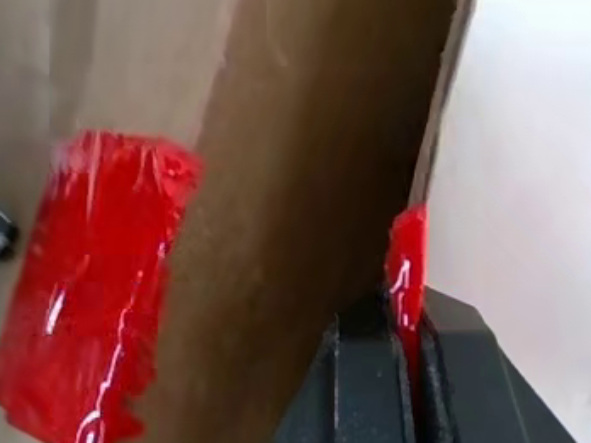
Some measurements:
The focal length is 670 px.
distance point 420,240 and point 165,61
In inches, please. Digits only. 2.1
distance point 157,17 and point 129,285
In inches, please. Digits only. 1.8
distance point 445,347 and point 94,189
In inches, please. Digits only. 2.3
Give the depth of point 129,285 relative to the camera. In inches, please. Digits only. 3.7
